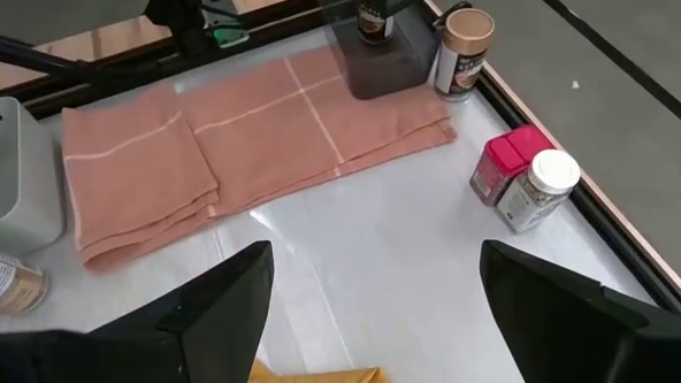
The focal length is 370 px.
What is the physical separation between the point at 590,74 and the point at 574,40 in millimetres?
242

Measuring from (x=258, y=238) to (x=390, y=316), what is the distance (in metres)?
0.182

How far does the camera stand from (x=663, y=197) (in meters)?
1.402

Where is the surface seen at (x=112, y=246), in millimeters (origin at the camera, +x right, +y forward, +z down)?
(-266, 436, 64)

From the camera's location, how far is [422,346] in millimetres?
388

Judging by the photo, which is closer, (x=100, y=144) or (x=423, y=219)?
(x=423, y=219)

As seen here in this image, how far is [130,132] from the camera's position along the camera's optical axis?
0.546 m

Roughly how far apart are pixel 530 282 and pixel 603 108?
1.958 meters

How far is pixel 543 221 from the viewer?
447mm

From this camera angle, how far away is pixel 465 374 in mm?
373

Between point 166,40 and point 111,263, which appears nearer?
point 111,263

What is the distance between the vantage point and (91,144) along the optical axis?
0.525 metres

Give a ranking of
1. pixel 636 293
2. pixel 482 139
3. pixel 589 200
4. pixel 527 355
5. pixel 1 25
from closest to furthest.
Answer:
pixel 527 355
pixel 636 293
pixel 589 200
pixel 482 139
pixel 1 25

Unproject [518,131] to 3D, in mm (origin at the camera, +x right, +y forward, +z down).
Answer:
(199, 414, -67)

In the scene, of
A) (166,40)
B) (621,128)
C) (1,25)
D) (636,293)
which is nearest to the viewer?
(636,293)

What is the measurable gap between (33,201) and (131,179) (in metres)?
0.106

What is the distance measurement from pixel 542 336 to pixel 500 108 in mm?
507

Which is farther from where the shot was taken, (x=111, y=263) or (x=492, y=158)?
(x=111, y=263)

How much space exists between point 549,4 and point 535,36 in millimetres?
287

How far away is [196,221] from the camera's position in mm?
467

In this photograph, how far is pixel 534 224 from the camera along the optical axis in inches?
17.06

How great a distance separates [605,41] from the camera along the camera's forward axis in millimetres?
1841

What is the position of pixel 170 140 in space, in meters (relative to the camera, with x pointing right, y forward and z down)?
(-0.242, 0.535, -0.072)
